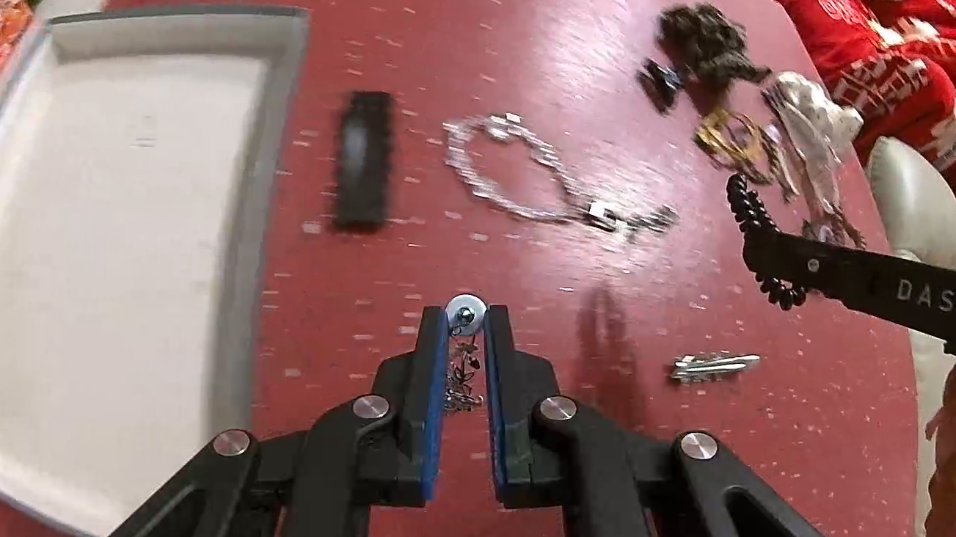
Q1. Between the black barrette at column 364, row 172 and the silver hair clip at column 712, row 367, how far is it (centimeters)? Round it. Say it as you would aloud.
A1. Twenty-two centimetres

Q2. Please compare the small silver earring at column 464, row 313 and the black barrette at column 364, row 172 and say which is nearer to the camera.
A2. The small silver earring

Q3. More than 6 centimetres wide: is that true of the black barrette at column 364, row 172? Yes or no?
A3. No

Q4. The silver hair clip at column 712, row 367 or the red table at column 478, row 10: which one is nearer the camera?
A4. The silver hair clip

